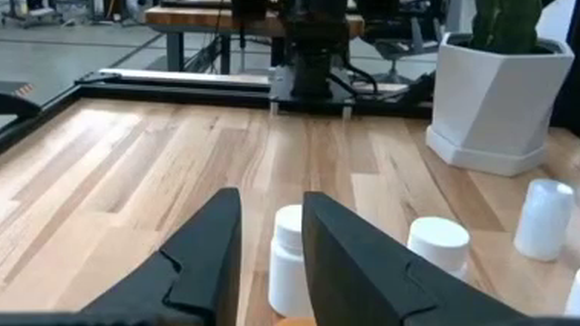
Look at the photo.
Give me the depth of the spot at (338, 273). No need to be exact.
~9 cm
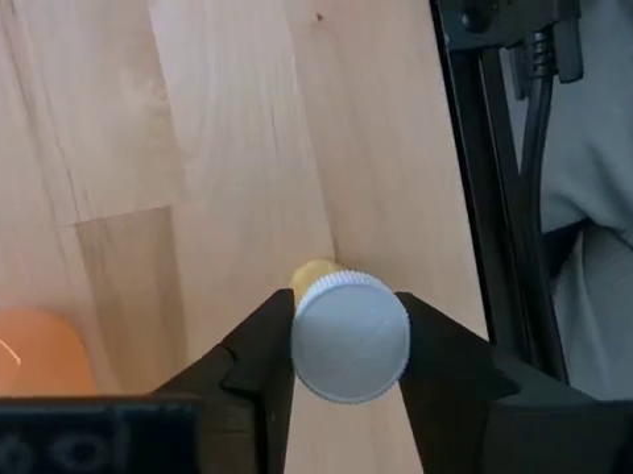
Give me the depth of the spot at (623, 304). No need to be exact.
~53 cm
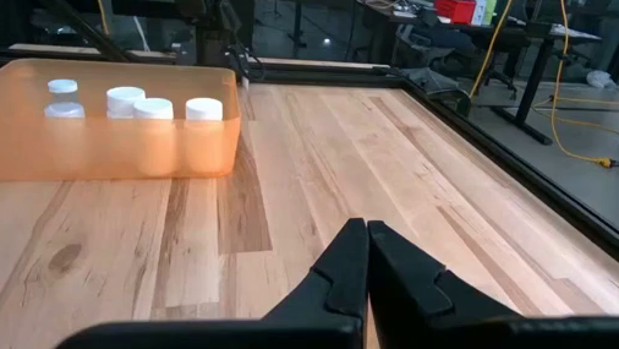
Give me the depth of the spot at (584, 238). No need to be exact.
~39 cm
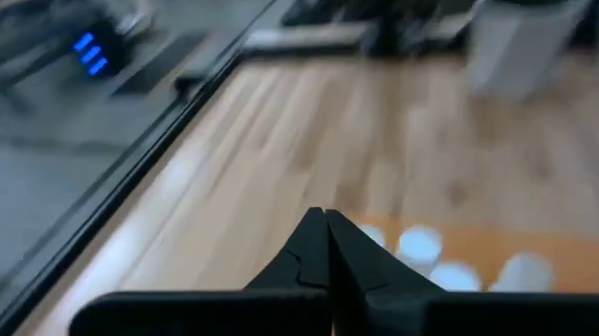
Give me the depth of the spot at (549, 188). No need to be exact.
~39 cm
